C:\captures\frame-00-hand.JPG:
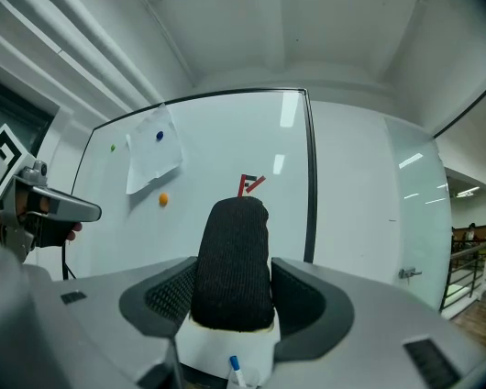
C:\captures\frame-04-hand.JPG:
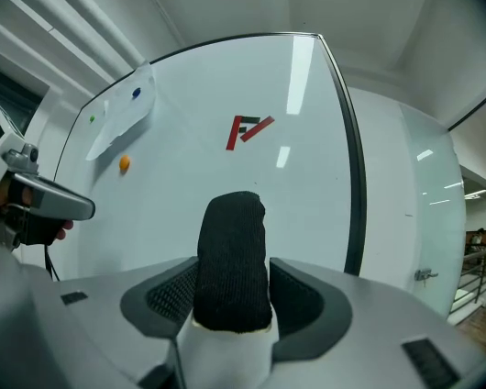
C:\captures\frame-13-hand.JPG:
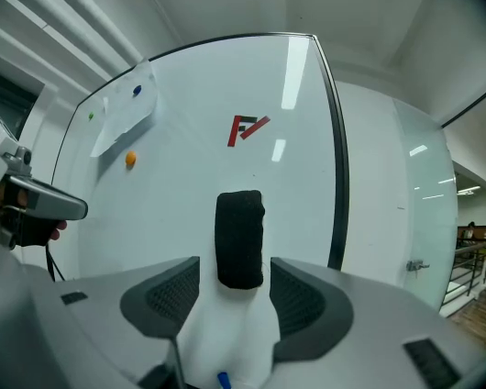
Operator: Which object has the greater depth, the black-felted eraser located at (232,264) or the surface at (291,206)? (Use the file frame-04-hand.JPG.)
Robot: surface at (291,206)
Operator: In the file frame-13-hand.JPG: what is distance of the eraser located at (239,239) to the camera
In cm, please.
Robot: 15.3
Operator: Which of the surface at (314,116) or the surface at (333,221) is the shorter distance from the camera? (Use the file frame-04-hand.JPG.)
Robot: surface at (333,221)
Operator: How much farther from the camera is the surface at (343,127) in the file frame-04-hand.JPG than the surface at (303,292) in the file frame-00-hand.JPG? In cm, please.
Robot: 8.8
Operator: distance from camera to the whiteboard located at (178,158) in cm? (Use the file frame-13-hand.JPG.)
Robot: 21.2
